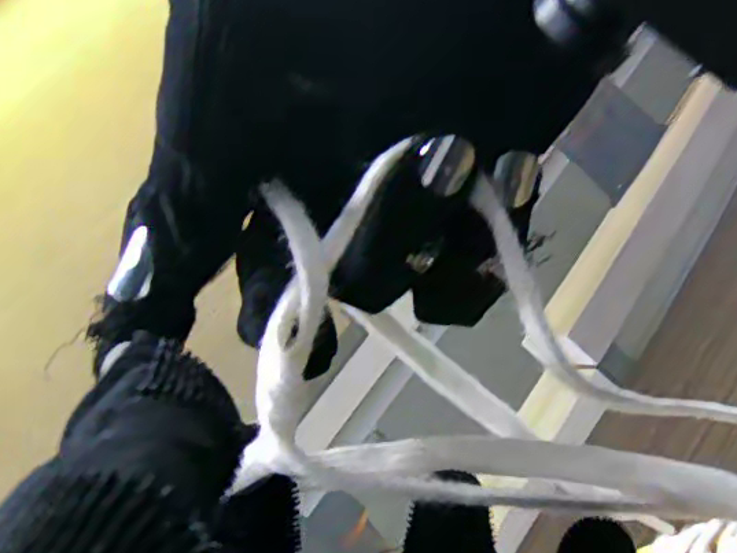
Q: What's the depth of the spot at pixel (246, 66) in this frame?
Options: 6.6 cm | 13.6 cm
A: 13.6 cm
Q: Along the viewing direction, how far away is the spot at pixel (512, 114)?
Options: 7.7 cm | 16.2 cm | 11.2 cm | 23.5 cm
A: 16.2 cm
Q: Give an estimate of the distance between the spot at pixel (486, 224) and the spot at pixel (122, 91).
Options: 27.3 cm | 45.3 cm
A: 45.3 cm
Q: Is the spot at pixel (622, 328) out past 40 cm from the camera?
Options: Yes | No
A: Yes
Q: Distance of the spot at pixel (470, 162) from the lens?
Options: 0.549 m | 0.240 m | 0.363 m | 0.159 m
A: 0.159 m
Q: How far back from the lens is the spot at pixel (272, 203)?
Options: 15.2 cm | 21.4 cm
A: 15.2 cm
